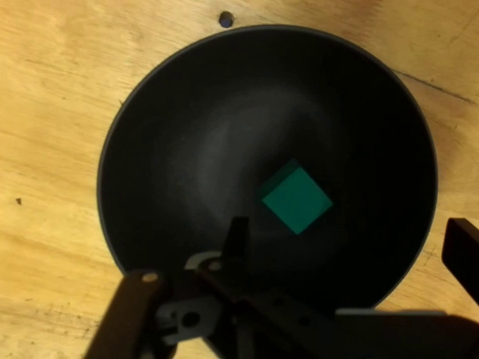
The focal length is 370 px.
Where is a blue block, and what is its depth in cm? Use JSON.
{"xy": [298, 201], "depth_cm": 22.2}
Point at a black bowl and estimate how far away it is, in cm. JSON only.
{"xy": [158, 139], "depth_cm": 20.5}
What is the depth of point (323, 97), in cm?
22.0
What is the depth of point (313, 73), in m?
0.20
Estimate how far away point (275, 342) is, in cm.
8.5
